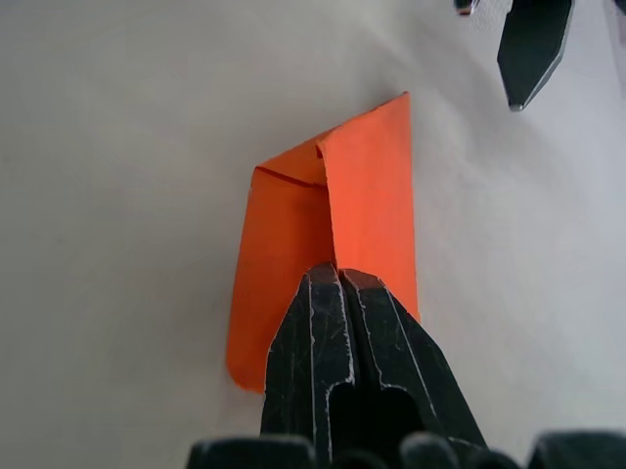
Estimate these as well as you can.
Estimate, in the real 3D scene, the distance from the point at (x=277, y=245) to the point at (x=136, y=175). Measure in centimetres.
4.4 cm
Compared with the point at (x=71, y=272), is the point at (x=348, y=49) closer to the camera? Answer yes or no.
no
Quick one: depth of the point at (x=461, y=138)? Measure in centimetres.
19.6 cm
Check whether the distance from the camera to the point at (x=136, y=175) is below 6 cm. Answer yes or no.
no
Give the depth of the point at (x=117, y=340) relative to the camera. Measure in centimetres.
8.9 cm
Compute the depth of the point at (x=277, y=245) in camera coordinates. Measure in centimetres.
11.7 cm
